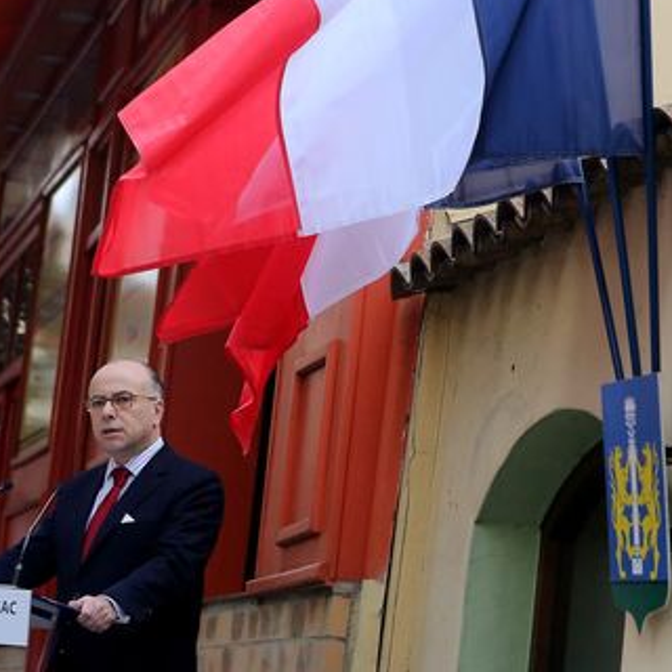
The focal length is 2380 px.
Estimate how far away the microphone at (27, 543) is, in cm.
699.6
